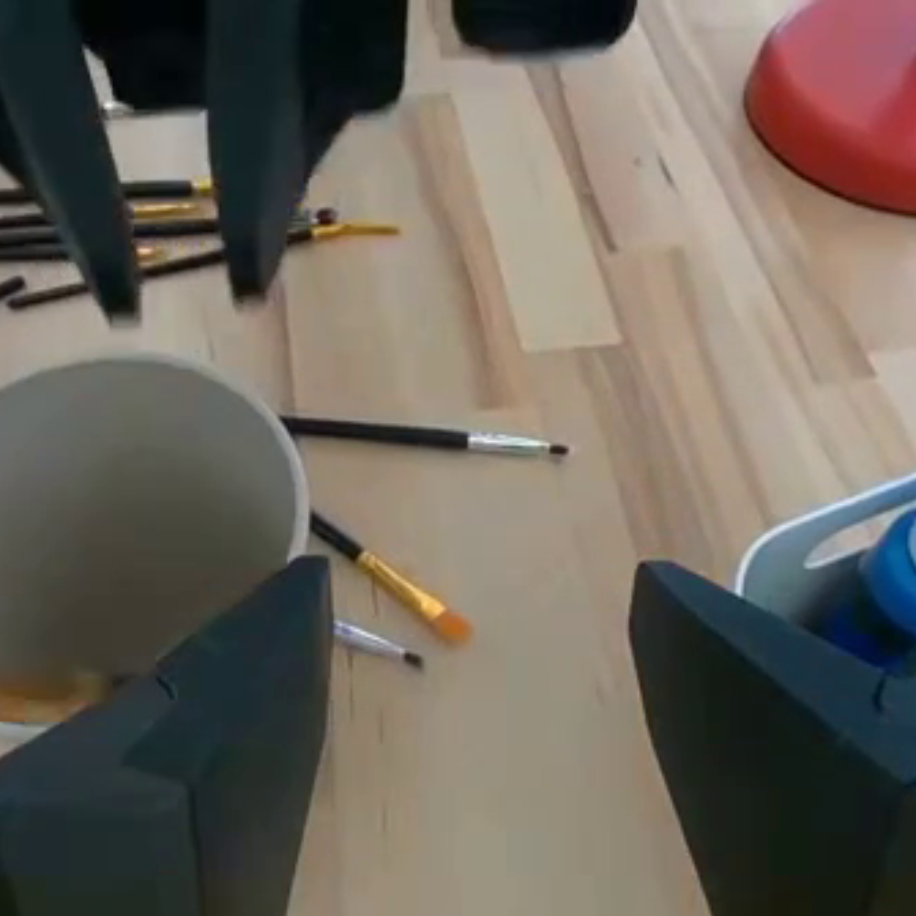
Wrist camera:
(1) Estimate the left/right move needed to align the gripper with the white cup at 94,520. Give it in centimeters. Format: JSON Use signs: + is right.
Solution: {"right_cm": -8.9}
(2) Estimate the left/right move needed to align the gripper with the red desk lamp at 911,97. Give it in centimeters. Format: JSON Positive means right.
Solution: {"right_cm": 21.8}
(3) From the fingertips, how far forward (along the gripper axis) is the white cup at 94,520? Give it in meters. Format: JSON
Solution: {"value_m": 0.106}
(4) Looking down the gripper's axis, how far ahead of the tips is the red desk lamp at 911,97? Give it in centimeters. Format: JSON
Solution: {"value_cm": 34.6}
